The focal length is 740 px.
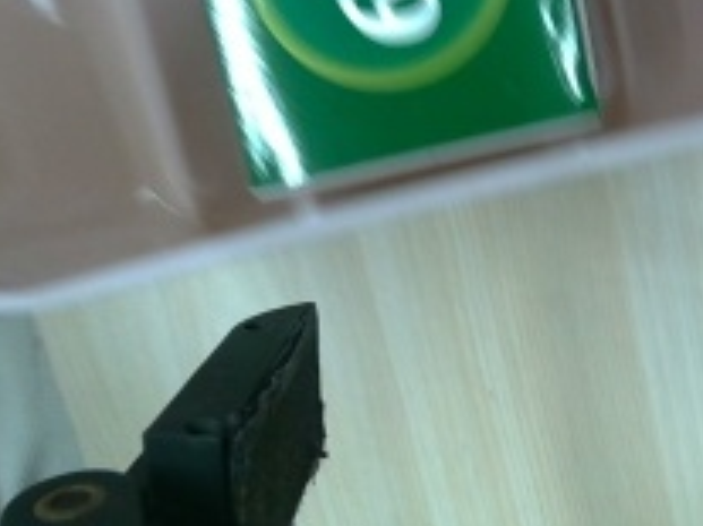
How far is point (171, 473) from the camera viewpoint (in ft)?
0.233

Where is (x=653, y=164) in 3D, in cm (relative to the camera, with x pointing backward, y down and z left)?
(-22.7, -3.2, -9.7)

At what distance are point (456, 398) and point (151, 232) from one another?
112 mm

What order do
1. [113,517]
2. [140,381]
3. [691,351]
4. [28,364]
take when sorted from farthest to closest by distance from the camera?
[28,364], [140,381], [691,351], [113,517]

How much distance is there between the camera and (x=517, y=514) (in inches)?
9.63

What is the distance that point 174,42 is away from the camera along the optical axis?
243 millimetres

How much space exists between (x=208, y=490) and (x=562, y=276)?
184 mm

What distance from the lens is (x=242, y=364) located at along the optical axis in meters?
0.085

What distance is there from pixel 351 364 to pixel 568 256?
0.262ft

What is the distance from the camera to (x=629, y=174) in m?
0.229

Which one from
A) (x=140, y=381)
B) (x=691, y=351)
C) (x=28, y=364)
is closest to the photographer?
(x=691, y=351)

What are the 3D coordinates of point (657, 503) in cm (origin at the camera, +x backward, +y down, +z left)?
(-23.9, 8.4, -10.6)

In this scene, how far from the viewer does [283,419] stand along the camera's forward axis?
0.085 m

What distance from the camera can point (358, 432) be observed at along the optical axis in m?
0.248

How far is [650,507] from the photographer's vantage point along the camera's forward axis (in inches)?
9.42

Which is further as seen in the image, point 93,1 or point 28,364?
point 28,364

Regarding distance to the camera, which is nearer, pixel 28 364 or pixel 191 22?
pixel 191 22

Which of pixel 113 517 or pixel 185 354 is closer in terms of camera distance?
pixel 113 517

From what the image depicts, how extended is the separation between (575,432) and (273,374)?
18.3cm

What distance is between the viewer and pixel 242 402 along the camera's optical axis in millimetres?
76

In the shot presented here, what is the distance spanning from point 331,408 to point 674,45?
16.1 cm

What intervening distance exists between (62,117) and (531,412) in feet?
0.572

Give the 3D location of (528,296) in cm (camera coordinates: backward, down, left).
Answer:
(-23.6, 1.1, -5.8)
